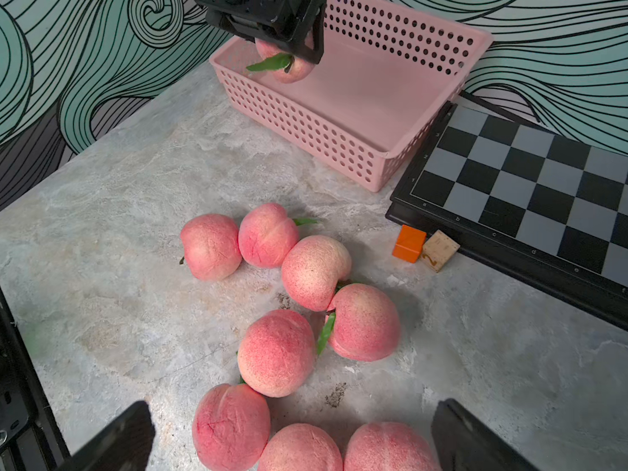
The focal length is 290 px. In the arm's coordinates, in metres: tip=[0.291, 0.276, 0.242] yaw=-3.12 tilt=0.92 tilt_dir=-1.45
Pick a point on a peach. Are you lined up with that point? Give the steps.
Peach: pixel (301, 461)
Where the gripper would land if it went straight down: (317, 404)
Gap right in the picture: about -0.013 m
Gap up in the picture: about -0.038 m
Picture right, in the arm's axes = (cos(yaw), sin(yaw)) = (cos(-3.12), sin(-3.12)) = (-1.000, -0.022)
Picture up, in the arm's axes = (-sin(yaw), cos(yaw)) = (0.022, -1.000)
Move = gap right * picture right + gap up * picture up = -0.013 * (-1.000, -0.022) + (-0.038) * (0.022, -1.000) = (0.012, 0.038) m
Target = tip + move = (0.291, 0.276) + (0.012, 0.038) = (0.303, 0.314) m
Distance to move = sqrt(0.012^2 + 0.038^2) = 0.040 m
Lined up (within 0.02 m)? 0.040 >= 0.02, so no
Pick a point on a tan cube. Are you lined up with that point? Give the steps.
Tan cube: pixel (440, 247)
Where the gripper would land if it went straight down: (317, 404)
Gap right in the picture: about 0.147 m
Gap up in the picture: about 0.154 m
Picture right, in the arm's axes = (cos(yaw), sin(yaw)) = (cos(-3.12), sin(-3.12)) = (-1.000, -0.022)
Picture up, in the arm's axes = (-sin(yaw), cos(yaw)) = (0.022, -1.000)
Move = gap right * picture right + gap up * picture up = 0.147 * (-1.000, -0.022) + 0.154 * (0.022, -1.000) = (-0.144, -0.157) m
Target = tip + move = (0.291, 0.276) + (-0.144, -0.157) = (0.147, 0.119) m
Distance to move = sqrt((-0.144)^2 + (-0.157)^2) = 0.213 m
Lined up (within 0.02 m)? 0.213 >= 0.02, so no
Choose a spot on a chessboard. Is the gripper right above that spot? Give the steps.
Chessboard: pixel (562, 211)
Where the gripper would land if it went straight down: (317, 404)
Gap right in the picture: about 0.280 m
Gap up in the picture: about 0.183 m
Picture right, in the arm's axes = (cos(yaw), sin(yaw)) = (cos(-3.12), sin(-3.12)) = (-1.000, -0.022)
Picture up, in the arm's axes = (-sin(yaw), cos(yaw)) = (0.022, -1.000)
Move = gap right * picture right + gap up * picture up = 0.280 * (-1.000, -0.022) + 0.183 * (0.022, -1.000) = (-0.276, -0.189) m
Target = tip + move = (0.291, 0.276) + (-0.276, -0.189) = (0.015, 0.087) m
Distance to move = sqrt((-0.276)^2 + (-0.189)^2) = 0.335 m
Lined up (within 0.02 m)? 0.335 >= 0.02, so no
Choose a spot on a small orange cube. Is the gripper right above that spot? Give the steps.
Small orange cube: pixel (412, 238)
Where the gripper would land if it went straight down: (317, 404)
Gap right in the picture: about 0.119 m
Gap up in the picture: about 0.166 m
Picture right, in the arm's axes = (cos(yaw), sin(yaw)) = (cos(-3.12), sin(-3.12)) = (-1.000, -0.022)
Picture up, in the arm's axes = (-sin(yaw), cos(yaw)) = (0.022, -1.000)
Move = gap right * picture right + gap up * picture up = 0.119 * (-1.000, -0.022) + 0.166 * (0.022, -1.000) = (-0.115, -0.169) m
Target = tip + move = (0.291, 0.276) + (-0.115, -0.169) = (0.176, 0.107) m
Distance to move = sqrt((-0.115)^2 + (-0.169)^2) = 0.204 m
Lined up (within 0.02 m)? 0.204 >= 0.02, so no
